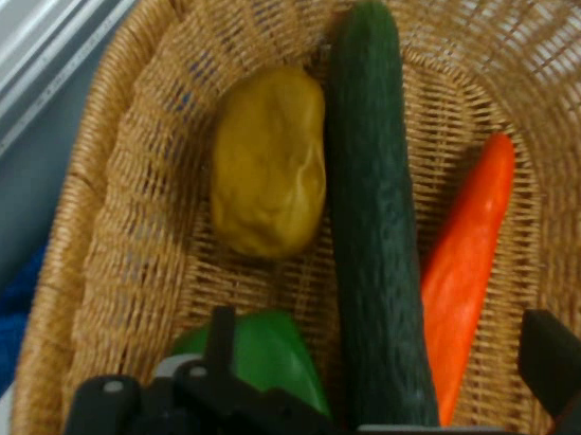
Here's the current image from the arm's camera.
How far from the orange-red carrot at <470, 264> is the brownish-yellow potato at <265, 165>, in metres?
0.103

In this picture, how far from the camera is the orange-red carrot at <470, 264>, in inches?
11.5

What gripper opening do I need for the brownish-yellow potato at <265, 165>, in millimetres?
50

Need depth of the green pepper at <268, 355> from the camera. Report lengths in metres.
0.247

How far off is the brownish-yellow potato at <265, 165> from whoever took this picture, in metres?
0.282

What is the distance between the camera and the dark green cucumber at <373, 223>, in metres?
0.264

